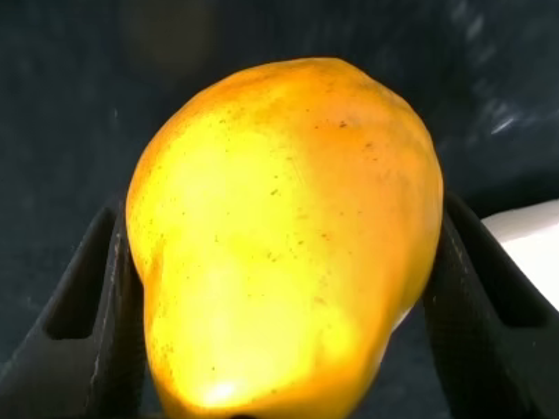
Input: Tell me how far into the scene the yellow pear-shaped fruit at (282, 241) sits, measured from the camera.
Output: Approx. 0.072 m
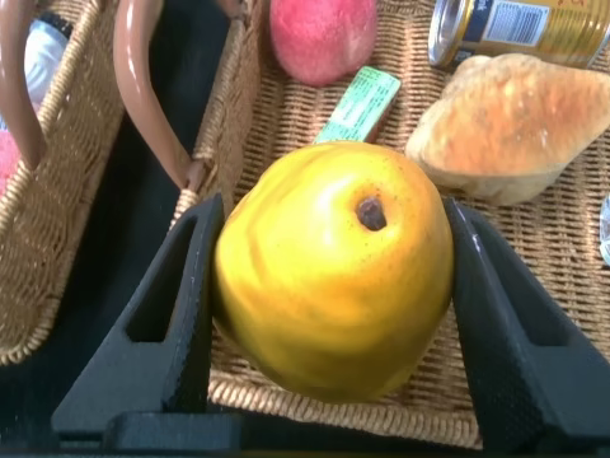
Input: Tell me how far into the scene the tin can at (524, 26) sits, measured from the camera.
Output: Approx. 0.245 m
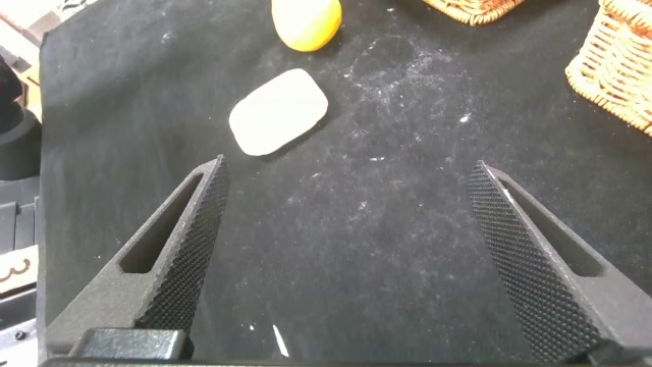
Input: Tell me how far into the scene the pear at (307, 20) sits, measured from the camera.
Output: Approx. 0.313 m
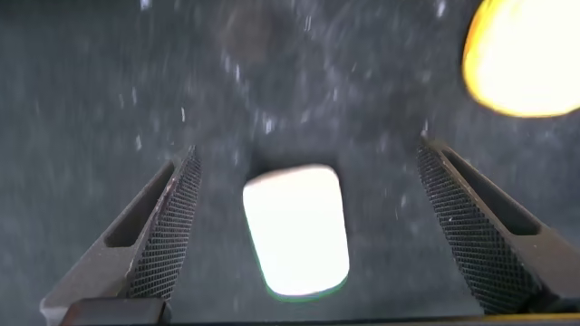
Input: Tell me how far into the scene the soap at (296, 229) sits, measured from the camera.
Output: Approx. 0.193 m
